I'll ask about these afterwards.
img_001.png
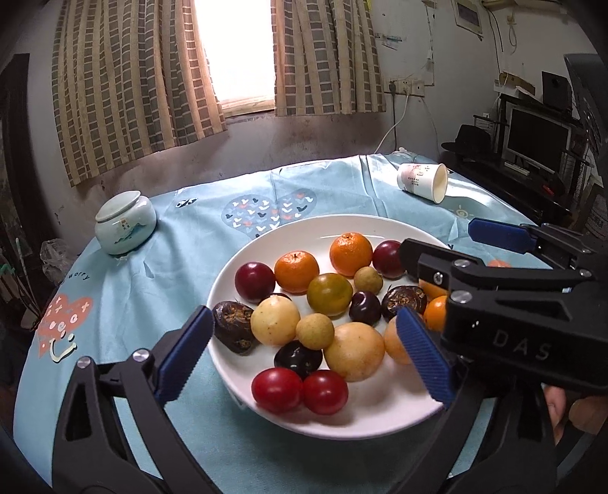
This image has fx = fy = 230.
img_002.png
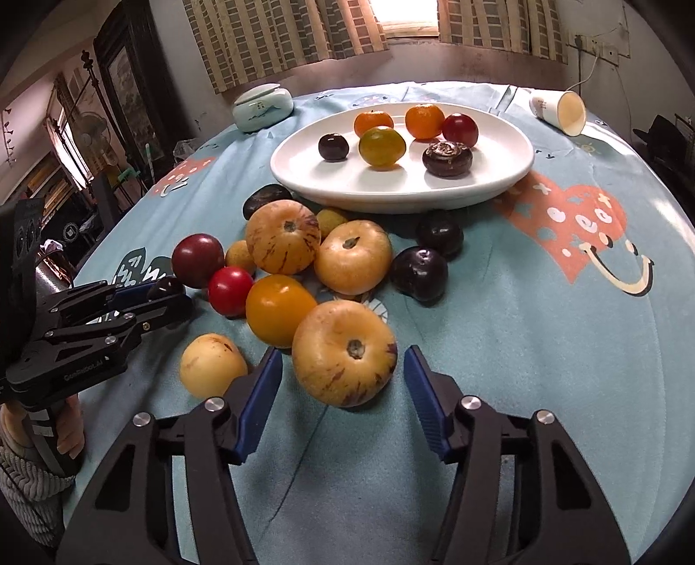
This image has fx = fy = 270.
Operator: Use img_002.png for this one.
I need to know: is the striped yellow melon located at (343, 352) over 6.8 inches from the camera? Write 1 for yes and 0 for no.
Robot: 0
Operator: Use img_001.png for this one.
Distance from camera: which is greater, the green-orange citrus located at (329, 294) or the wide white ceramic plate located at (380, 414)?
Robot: The green-orange citrus.
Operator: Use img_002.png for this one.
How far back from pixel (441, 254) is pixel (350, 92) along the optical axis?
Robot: 13.0 inches.
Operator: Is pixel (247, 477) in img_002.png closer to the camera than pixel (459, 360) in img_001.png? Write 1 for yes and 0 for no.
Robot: 0
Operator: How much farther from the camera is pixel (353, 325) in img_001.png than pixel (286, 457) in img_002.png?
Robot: 2.1 inches.
